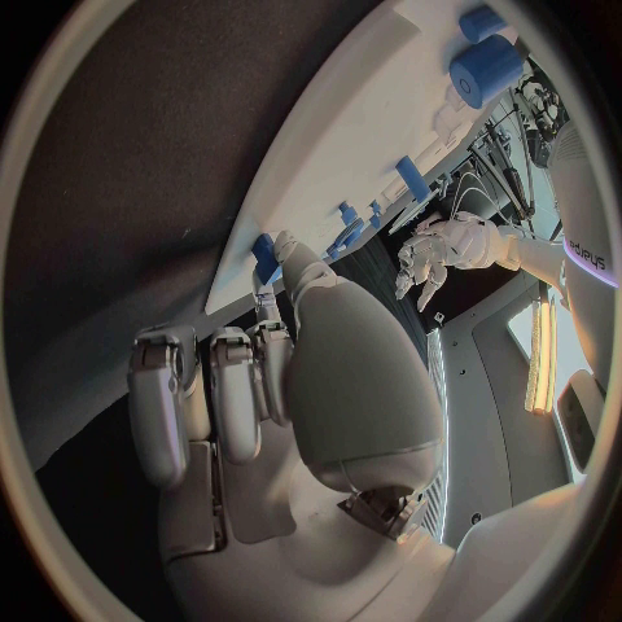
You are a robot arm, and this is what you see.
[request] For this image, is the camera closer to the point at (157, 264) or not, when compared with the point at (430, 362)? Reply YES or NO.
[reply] YES.
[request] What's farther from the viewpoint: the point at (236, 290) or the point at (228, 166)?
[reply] point at (236, 290)
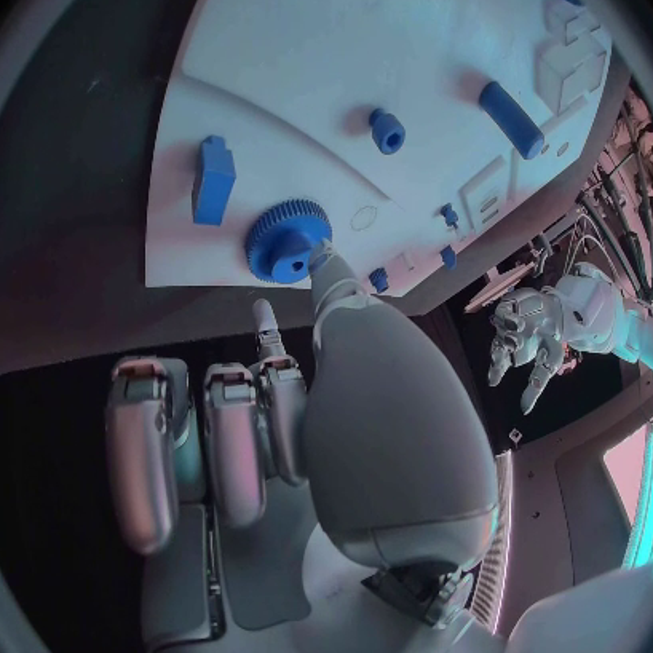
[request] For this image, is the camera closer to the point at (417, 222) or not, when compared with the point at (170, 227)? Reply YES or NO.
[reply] NO.
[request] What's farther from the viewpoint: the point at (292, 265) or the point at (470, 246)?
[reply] point at (470, 246)
